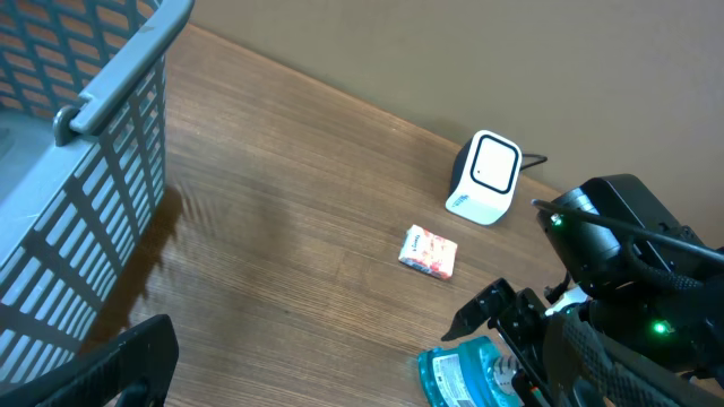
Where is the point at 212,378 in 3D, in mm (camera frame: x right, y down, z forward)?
(-160, 185, 387)

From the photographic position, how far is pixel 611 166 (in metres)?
0.644

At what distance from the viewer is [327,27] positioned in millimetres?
566

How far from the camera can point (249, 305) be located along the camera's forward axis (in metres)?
0.433

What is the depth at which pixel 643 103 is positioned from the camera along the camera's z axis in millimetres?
537

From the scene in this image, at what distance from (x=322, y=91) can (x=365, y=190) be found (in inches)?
7.85

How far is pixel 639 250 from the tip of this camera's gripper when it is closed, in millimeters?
211

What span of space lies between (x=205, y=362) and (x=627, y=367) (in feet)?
1.365

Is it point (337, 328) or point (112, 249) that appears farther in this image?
point (337, 328)

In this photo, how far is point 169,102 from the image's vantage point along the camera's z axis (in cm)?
52.3

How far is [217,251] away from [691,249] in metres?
0.438

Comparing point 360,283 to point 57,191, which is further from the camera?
point 360,283

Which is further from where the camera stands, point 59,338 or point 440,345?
point 440,345

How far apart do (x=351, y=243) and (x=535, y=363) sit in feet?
0.937

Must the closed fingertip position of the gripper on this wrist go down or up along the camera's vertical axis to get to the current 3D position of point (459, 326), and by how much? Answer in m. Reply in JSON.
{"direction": "down", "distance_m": 0.074}

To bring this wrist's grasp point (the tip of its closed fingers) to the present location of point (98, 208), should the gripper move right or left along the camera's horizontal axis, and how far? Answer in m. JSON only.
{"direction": "left", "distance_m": 0.188}

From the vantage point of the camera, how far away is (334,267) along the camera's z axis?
1.601 ft

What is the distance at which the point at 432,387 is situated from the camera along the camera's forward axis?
16.50 inches

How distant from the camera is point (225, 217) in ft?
1.549

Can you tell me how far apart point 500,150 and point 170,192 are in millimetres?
478

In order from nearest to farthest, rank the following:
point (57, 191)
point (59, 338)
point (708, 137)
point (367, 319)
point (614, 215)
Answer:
1. point (57, 191)
2. point (614, 215)
3. point (59, 338)
4. point (367, 319)
5. point (708, 137)

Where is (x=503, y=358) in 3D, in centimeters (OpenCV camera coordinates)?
(13.1, 14.4, 33.9)

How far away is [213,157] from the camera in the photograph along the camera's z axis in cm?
50.6

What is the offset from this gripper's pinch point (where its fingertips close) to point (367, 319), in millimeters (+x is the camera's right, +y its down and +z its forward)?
(6, 114, 375)

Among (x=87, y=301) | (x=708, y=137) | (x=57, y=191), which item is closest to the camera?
(x=57, y=191)

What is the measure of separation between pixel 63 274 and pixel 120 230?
0.278 feet

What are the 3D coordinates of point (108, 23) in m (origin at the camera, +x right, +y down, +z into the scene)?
(-0.215, -0.153, 0.306)
